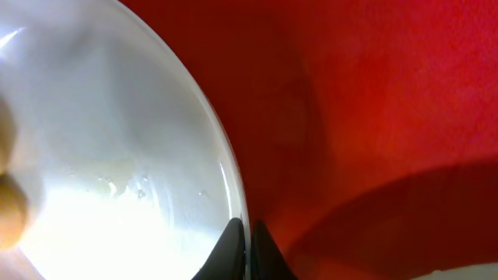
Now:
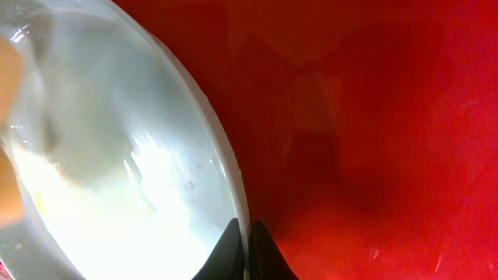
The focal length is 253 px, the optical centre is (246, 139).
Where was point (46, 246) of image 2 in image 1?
out of view
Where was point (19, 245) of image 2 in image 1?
out of view
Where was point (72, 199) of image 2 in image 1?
out of view
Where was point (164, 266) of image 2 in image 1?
out of view
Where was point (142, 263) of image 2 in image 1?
out of view
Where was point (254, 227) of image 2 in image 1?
on the gripper
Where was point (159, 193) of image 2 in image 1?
out of view
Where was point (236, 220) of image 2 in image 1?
on the gripper
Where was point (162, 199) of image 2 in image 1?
out of view
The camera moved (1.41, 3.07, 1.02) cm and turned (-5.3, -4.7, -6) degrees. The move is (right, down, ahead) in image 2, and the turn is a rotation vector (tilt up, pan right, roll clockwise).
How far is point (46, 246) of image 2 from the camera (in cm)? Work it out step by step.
Match in image 1: out of view, so can't triangulate
Estimated depth ≈ 15.3 cm
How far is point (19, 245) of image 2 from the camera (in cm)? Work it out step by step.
Match in image 1: out of view, so can't triangulate
Estimated depth ≈ 15.0 cm
